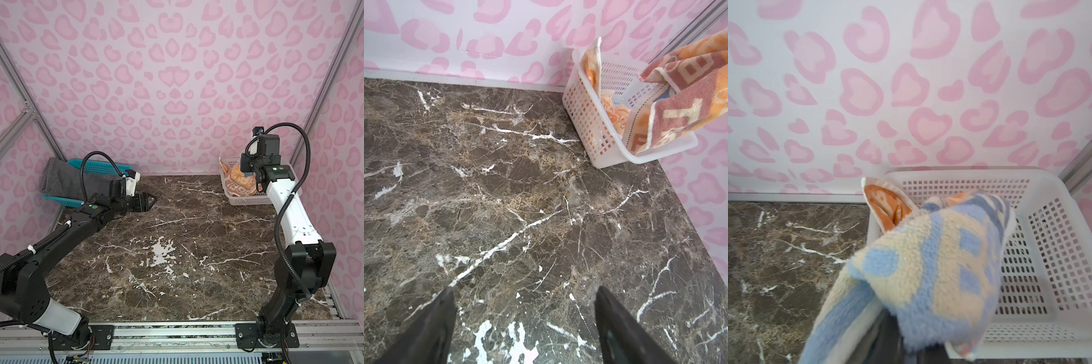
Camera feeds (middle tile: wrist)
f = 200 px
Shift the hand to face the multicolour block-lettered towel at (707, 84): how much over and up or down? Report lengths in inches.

8.3 inches to the right, then 3.0 inches up

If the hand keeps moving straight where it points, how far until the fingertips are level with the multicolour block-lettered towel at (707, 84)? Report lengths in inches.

Approximately 7.4 inches

